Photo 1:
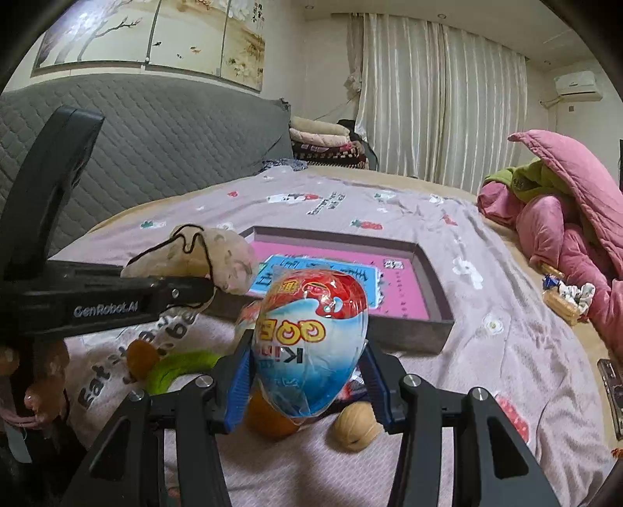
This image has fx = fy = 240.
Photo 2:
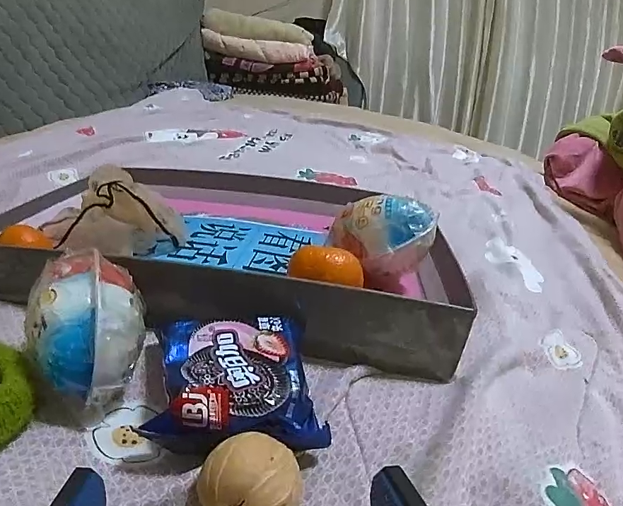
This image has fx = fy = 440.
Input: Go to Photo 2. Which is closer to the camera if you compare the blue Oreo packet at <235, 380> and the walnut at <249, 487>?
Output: the walnut
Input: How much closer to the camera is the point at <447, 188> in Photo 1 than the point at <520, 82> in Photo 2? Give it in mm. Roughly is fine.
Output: 1219 mm
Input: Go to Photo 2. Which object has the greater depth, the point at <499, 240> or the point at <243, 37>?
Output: the point at <243, 37>
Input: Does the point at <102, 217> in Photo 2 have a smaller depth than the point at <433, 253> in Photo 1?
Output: yes
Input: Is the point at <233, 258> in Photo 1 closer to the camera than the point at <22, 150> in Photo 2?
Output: yes
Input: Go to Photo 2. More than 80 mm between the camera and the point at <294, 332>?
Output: yes
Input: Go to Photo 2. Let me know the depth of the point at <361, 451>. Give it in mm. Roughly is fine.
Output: 149 mm
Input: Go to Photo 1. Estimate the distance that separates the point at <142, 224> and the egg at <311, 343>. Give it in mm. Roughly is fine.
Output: 604 mm
